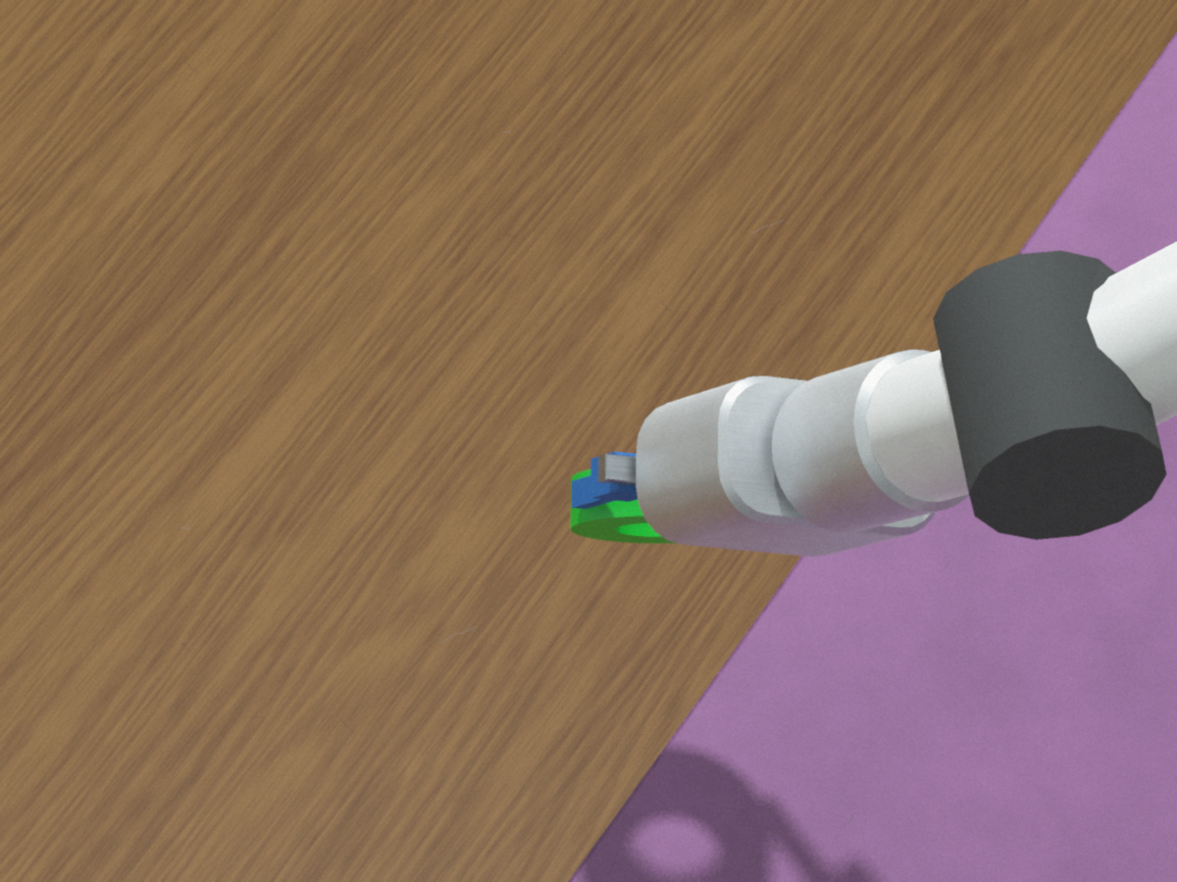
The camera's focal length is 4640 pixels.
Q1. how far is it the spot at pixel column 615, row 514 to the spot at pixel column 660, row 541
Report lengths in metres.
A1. 0.06 m

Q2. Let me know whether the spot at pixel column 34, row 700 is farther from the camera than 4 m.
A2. No

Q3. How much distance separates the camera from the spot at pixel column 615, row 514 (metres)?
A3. 1.68 m

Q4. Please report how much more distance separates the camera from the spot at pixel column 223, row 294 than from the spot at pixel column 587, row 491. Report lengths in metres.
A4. 1.26 m

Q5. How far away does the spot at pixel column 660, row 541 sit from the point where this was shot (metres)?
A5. 1.73 m

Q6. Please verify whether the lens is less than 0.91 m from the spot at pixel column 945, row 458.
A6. No

